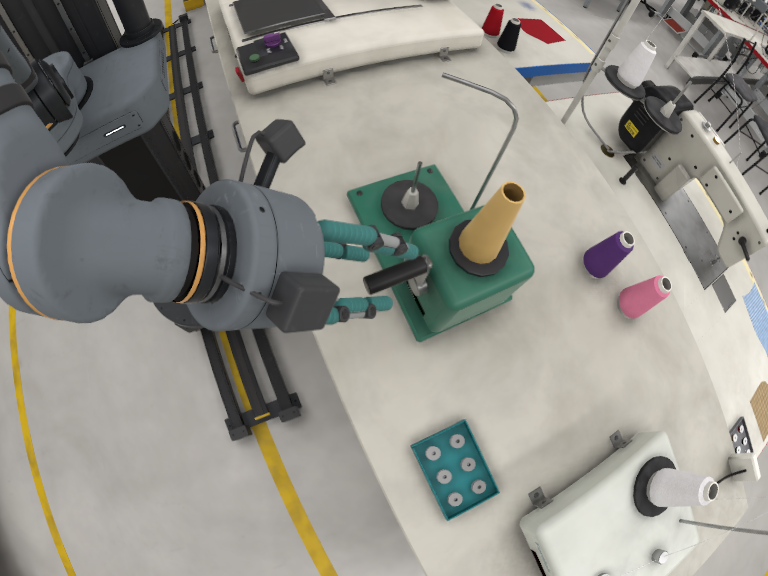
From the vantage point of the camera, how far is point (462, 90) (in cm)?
78.7

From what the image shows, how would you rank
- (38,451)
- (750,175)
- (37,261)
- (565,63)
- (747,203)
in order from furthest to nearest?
1. (750,175)
2. (38,451)
3. (565,63)
4. (747,203)
5. (37,261)

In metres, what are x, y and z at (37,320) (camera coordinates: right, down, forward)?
(-1.694, 0.159, 1.319)

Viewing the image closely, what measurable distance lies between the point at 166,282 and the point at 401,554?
4.601 ft

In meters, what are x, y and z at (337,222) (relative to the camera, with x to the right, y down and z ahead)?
(-0.034, -0.048, 0.276)

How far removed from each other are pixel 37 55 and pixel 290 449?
1369 millimetres

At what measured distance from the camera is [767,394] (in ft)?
2.234

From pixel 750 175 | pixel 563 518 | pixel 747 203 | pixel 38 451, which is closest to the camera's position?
pixel 563 518

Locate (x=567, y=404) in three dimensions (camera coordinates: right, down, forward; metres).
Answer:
(0.304, 0.193, 0.562)

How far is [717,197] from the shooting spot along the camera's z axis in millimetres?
672

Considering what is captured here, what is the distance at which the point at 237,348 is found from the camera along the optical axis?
1356 mm

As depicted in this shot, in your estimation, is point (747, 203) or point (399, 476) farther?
point (747, 203)

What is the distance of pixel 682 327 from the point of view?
0.628 metres

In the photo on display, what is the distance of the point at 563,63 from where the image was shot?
3.356 ft

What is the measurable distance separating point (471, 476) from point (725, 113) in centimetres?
426.4

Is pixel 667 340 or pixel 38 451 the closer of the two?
pixel 667 340

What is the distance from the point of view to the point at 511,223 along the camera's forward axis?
387 millimetres

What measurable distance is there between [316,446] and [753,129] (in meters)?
4.503

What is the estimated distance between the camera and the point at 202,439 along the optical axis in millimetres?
1252

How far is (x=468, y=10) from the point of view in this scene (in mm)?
1084

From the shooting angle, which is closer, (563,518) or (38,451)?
(563,518)

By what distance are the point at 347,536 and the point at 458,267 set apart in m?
1.190

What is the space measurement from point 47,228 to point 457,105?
0.812m
